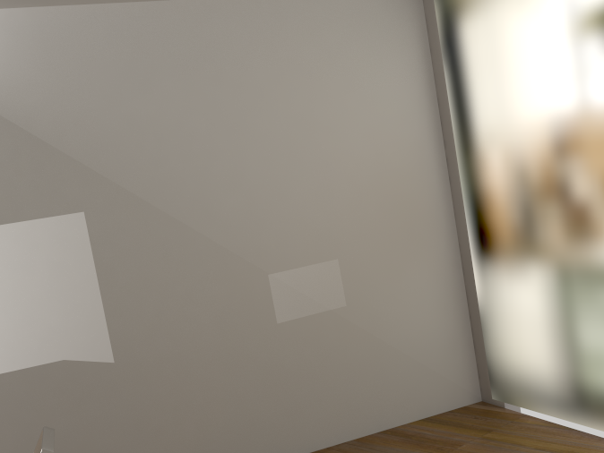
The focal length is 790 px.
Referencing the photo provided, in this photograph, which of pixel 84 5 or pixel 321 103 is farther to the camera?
pixel 321 103

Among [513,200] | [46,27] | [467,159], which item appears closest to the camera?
[46,27]

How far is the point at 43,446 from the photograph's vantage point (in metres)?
2.67

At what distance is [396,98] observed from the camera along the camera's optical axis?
16.7ft

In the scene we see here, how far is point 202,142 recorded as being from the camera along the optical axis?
4.59m

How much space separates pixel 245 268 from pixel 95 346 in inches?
37.4

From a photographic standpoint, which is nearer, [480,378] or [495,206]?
[495,206]

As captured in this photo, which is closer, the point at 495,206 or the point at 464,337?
the point at 495,206

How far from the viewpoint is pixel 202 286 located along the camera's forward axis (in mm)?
4569

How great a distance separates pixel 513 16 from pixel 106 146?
2332 millimetres

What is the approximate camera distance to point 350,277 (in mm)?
4922

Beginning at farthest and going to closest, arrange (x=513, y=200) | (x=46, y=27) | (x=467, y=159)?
(x=467, y=159) > (x=513, y=200) > (x=46, y=27)

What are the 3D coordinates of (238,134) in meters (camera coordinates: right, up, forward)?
(-0.37, 0.54, 4.67)

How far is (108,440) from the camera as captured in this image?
4347mm

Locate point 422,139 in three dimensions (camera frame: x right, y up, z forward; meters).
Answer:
(0.78, 0.56, 5.14)

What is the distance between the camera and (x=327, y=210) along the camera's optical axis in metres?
4.88

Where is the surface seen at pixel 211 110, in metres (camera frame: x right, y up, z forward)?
(-0.52, 0.67, 4.62)

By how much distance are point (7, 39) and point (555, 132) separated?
291 centimetres

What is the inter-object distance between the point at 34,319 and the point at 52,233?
46 centimetres

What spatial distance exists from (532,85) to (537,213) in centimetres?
70

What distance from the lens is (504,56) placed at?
14.6ft

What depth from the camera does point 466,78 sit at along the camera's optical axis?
4825 mm

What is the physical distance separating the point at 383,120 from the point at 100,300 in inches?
80.7
